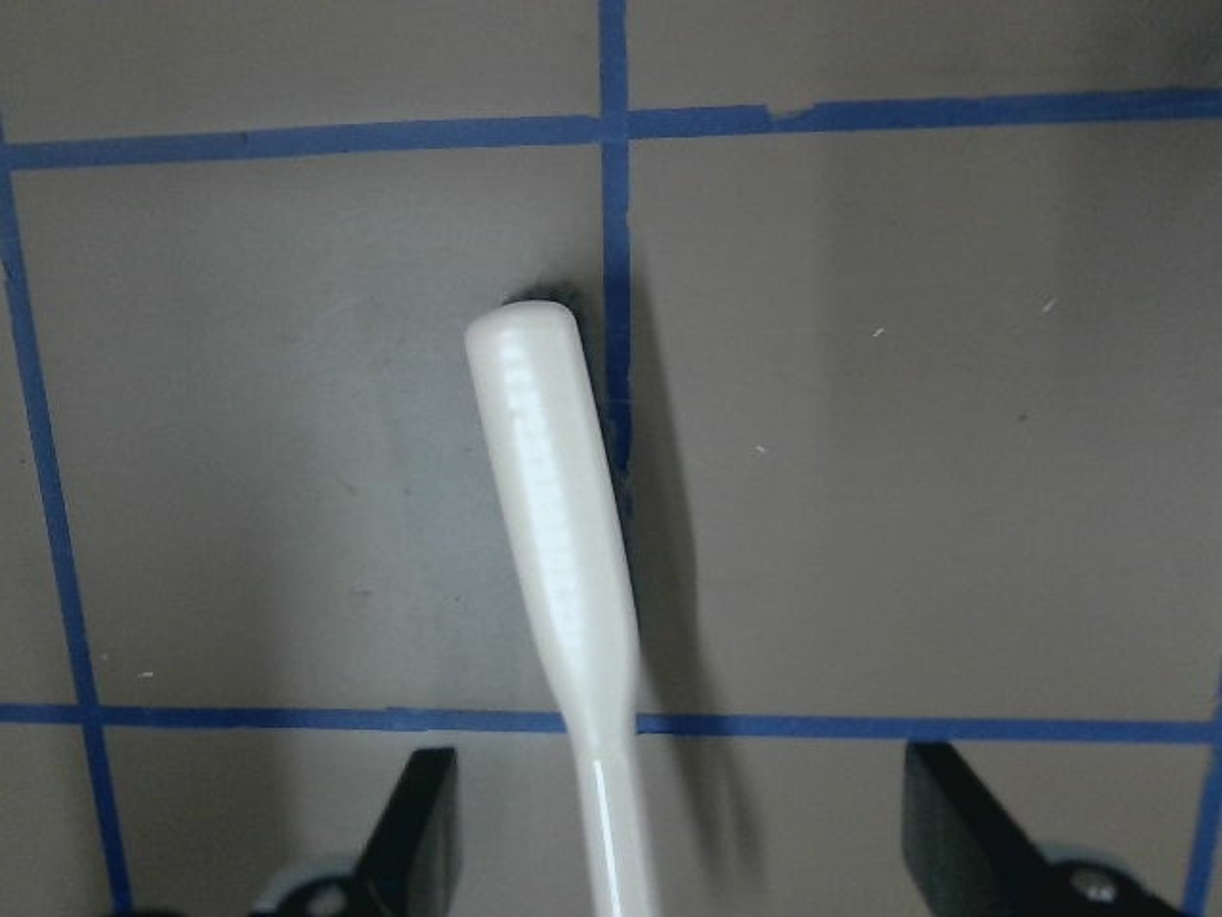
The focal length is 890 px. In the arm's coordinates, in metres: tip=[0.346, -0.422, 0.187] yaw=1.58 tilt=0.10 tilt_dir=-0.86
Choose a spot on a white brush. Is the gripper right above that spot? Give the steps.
White brush: pixel (524, 348)
Spot straight below the gripper: (684, 522)
Gap right in the image ~ -0.050 m
Gap up in the image ~ 0.073 m
Image right, in the arm's axes = (cos(yaw), sin(yaw)) = (cos(1.58), sin(1.58)) = (-0.009, 1.000)
Image up, in the arm's axes = (-sin(yaw), cos(yaw)) = (-1.000, -0.009)
Move = gap right * image right + gap up * image up = -0.050 * (-0.009, 1.000) + 0.073 * (-1.000, -0.009) = (-0.073, -0.051) m
New position = tip + move = (0.346, -0.422) + (-0.073, -0.051) = (0.273, -0.473) m
Distance to move = sqrt((-0.073)**2 + (-0.051)**2) = 0.089 m
Lined up (within 0.02 m)? 0.089 >= 0.02, so no
